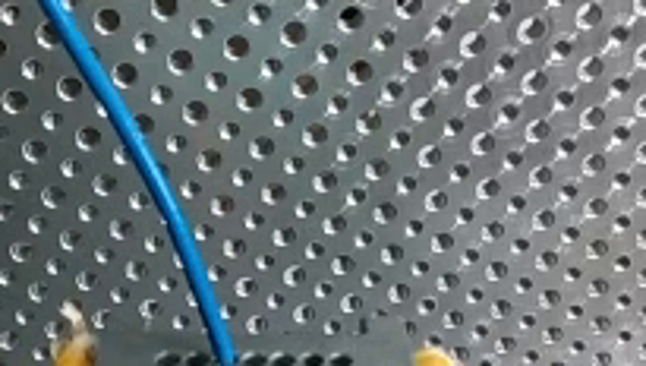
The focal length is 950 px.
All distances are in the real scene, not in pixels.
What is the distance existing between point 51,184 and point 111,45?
5.9 centimetres

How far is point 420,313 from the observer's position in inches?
15.66

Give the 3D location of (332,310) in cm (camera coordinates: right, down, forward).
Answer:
(0.4, 5.3, 39.1)

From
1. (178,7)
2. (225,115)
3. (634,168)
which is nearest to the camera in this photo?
(178,7)

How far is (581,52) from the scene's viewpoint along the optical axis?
1.140ft

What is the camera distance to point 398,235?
0.38m

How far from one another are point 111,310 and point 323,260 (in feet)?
0.29

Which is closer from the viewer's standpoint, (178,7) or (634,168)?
(178,7)

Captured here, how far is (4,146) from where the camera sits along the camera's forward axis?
0.34 metres

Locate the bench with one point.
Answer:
(546,67)

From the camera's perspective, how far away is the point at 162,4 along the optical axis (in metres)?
0.32

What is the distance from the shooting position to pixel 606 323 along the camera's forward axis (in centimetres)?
41.6

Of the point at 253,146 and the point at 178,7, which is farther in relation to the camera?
the point at 253,146

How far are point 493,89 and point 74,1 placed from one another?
0.15m

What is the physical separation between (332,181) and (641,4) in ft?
0.40

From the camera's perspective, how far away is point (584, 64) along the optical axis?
35.1 centimetres

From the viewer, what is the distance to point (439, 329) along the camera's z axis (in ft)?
1.32

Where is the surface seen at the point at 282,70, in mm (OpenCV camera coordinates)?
(-14, -39, 335)
